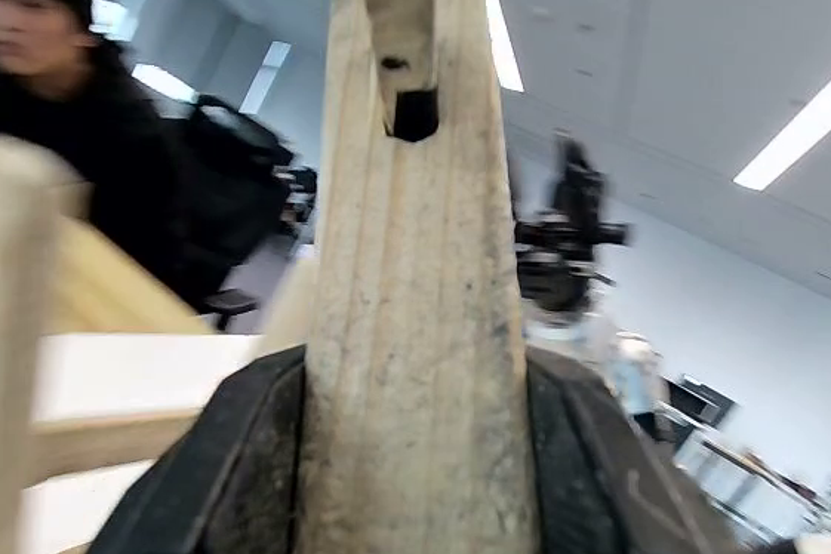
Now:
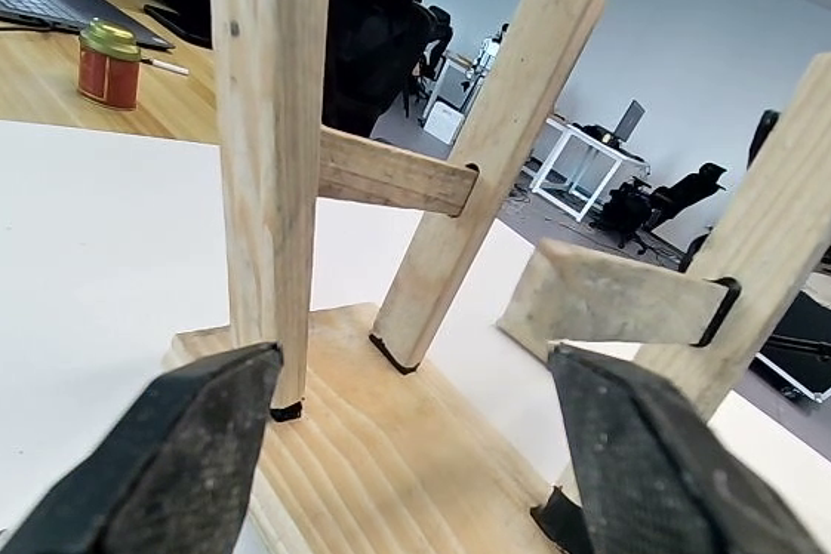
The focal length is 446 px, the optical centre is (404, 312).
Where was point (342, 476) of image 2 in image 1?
out of view
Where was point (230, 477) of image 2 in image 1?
on the gripper
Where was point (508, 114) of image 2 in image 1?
hidden
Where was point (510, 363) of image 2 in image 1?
hidden
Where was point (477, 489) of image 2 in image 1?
out of view
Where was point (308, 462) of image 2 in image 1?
out of view
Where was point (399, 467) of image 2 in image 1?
out of view
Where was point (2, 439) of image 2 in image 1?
out of view
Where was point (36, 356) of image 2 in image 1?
out of view
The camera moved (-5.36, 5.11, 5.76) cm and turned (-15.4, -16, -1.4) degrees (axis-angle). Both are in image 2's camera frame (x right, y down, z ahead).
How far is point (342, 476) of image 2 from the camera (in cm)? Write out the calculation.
In image 1: out of view, so can't triangulate
Depth by eye ≈ 19.7 cm
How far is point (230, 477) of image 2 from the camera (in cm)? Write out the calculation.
In image 1: it moves with the camera, so can't triangulate
Depth by eye ≈ 7.6 cm
